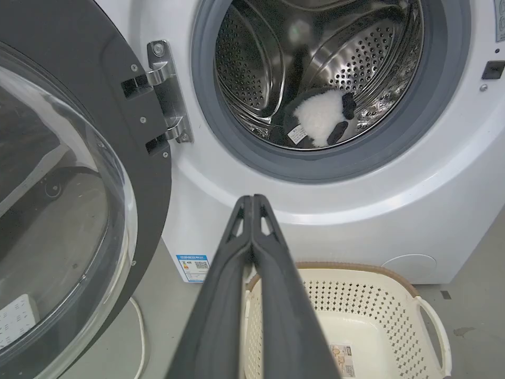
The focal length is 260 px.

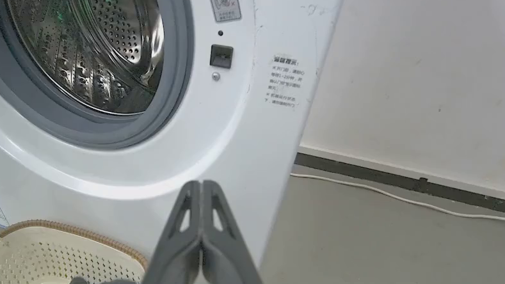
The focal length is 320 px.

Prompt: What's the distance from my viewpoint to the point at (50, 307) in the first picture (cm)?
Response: 28.8 cm.

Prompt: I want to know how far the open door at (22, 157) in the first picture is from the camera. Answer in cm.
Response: 22.3 cm.

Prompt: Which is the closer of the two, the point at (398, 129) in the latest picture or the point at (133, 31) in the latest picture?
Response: The point at (133, 31) in the latest picture.

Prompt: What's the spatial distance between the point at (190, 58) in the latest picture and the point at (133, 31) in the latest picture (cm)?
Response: 46.3 cm.

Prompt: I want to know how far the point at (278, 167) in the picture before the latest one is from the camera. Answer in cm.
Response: 42.2 cm.

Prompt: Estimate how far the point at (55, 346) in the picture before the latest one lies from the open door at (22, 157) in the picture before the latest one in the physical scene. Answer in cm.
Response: 18.2 cm.

